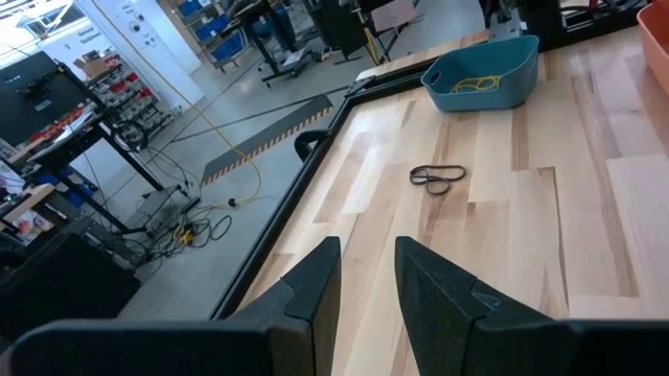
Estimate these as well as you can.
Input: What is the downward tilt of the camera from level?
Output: Approx. 33°.
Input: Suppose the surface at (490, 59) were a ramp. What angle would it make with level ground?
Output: Approx. 79°.
